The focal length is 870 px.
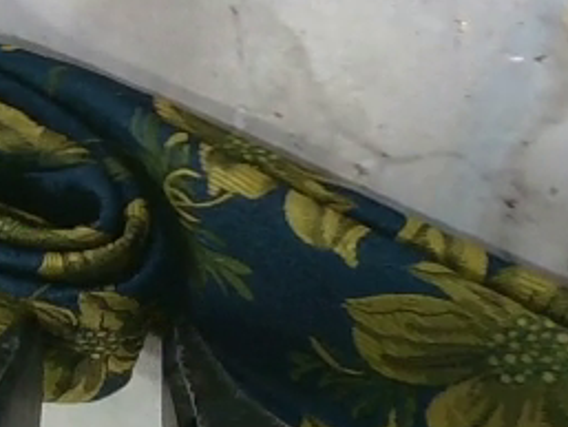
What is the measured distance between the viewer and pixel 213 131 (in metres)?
0.140

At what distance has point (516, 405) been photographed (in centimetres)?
12.2

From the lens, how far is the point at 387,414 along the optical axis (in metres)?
0.130

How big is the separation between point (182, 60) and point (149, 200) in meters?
0.024

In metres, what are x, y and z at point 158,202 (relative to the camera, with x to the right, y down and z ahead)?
(-0.020, -0.002, 0.139)

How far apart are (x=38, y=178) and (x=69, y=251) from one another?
1.5 centimetres

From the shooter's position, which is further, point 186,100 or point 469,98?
point 186,100

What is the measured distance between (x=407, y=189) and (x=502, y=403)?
33 mm

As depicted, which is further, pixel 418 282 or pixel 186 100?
pixel 186 100

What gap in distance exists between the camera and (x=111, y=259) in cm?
13.1

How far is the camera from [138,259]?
135 millimetres

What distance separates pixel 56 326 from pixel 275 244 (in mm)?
37

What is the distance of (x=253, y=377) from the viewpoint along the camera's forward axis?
5.51 inches

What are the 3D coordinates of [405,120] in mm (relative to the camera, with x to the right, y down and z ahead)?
(17, -13, 129)

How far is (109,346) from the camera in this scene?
138 mm

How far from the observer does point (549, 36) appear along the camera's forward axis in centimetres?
11.7

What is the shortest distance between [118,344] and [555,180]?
6.9 centimetres

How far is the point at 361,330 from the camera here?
128 mm

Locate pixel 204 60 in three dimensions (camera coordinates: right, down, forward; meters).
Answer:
(-0.013, -0.025, 0.140)

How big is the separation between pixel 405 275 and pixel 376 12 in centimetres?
3.7
